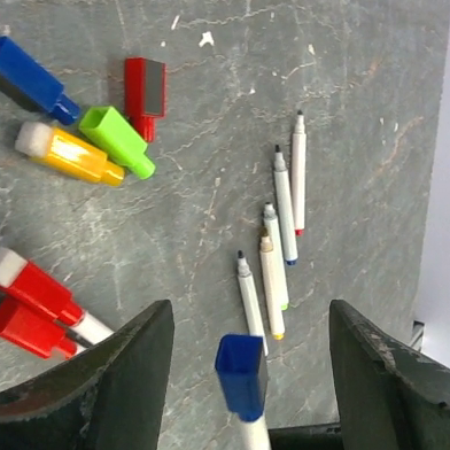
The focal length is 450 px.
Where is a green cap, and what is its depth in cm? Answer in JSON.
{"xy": [105, 126], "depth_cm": 16.8}
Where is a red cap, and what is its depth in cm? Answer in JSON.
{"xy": [15, 322], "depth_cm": 15.3}
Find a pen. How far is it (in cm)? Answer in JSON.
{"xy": [280, 169], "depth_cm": 29.0}
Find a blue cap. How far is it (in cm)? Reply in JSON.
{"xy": [240, 356], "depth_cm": 12.2}
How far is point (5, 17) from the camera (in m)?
0.14
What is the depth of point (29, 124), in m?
0.15
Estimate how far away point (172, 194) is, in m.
0.22
